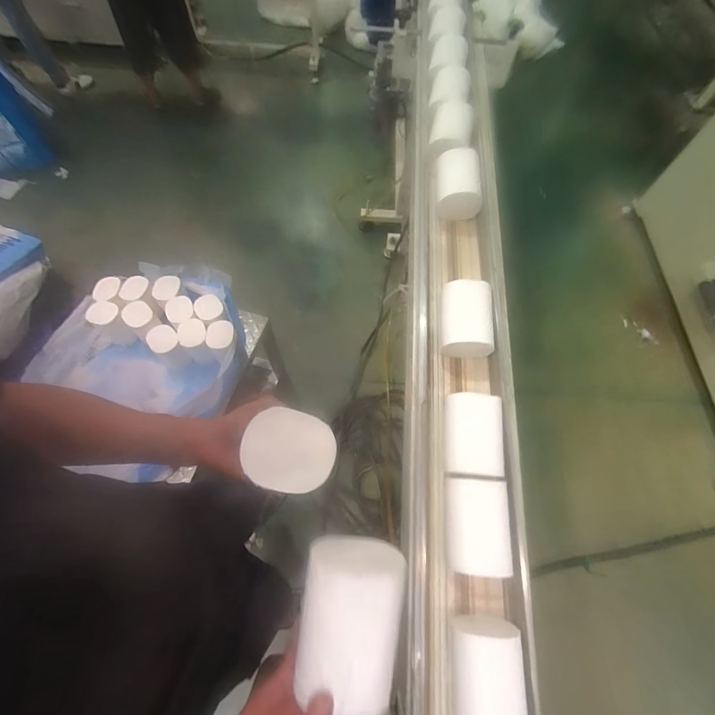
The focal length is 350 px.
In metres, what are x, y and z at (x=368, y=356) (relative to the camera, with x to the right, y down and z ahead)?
(0.058, -0.007, 1.825)

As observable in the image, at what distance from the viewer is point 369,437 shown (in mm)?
1611

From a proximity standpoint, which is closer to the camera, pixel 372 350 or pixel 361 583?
pixel 361 583

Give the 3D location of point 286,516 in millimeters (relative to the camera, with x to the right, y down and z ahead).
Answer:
(-292, 655, 1458)

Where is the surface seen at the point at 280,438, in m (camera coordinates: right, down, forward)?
(-0.080, 0.085, 0.371)

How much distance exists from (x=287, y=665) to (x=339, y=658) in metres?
0.096

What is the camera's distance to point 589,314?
2027mm

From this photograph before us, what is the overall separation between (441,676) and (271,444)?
43.3 centimetres

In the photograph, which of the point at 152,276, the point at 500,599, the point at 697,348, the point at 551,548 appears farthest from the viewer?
the point at 697,348

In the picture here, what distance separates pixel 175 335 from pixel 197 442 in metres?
0.717

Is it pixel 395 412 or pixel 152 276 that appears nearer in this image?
pixel 152 276

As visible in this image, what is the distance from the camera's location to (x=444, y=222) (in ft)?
2.848

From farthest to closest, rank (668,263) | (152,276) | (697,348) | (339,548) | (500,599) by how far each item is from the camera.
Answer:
(668,263) > (697,348) > (152,276) > (500,599) > (339,548)

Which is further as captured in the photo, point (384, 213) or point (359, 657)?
point (384, 213)

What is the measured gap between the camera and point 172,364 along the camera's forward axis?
1211 millimetres

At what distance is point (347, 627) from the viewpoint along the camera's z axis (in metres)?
0.326

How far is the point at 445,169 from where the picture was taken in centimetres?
86.3

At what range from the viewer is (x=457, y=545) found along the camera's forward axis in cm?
53.5

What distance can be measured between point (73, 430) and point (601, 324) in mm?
2345

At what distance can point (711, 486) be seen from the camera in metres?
1.560

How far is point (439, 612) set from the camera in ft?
1.777

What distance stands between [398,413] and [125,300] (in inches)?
45.66

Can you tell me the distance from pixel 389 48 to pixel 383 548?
1521 mm
